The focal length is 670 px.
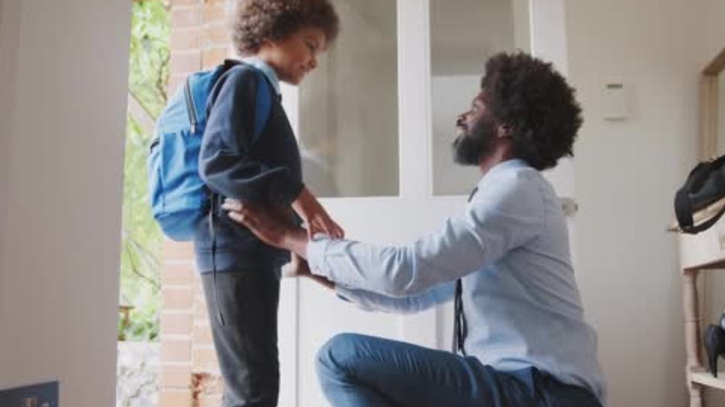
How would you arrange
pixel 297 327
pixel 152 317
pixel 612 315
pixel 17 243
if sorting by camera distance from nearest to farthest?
pixel 17 243 → pixel 297 327 → pixel 612 315 → pixel 152 317

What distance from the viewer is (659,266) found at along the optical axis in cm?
254

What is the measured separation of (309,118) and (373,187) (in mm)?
322

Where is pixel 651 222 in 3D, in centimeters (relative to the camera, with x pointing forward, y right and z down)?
(257, 112, 7)

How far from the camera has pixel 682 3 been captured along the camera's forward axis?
8.74 ft

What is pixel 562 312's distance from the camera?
118cm

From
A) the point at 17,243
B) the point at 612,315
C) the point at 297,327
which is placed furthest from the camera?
the point at 612,315

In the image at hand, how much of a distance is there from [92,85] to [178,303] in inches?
50.1

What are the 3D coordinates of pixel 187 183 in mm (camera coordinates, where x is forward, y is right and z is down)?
(1361, -350, -40)

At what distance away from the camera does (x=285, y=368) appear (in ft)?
6.72

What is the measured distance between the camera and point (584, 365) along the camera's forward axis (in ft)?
3.80

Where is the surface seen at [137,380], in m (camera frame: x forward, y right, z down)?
(3.10, -1.03, 0.81)

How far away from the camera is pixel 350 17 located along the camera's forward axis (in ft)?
7.48

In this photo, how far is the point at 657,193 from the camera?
2.59 metres

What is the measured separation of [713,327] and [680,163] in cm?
82

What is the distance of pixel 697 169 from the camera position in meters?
1.91

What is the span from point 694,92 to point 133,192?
3.19 m

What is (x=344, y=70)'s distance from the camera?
2.26 metres

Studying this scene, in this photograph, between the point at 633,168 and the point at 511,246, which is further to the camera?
the point at 633,168

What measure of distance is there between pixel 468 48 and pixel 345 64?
0.41m

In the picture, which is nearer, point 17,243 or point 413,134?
point 17,243

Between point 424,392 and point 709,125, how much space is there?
1963mm

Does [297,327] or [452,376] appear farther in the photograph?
[297,327]
